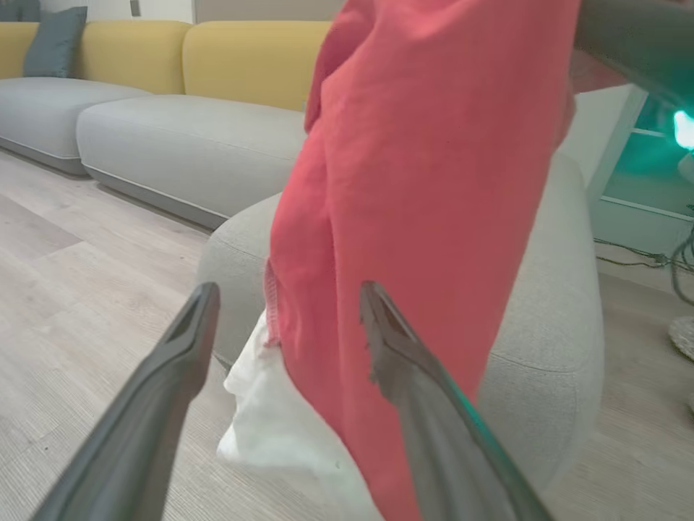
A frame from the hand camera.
What's the distance from my viewpoint to the seat at pixel <551, 310>, in metres?
Answer: about 0.4 metres
Assess if pixel <254, 41> is at a larger distance from the camera than the red cloth at pixel <418, 181>.
Answer: yes
Need depth of pixel <66, 367> from the camera. [metres]
Answer: about 0.7 metres
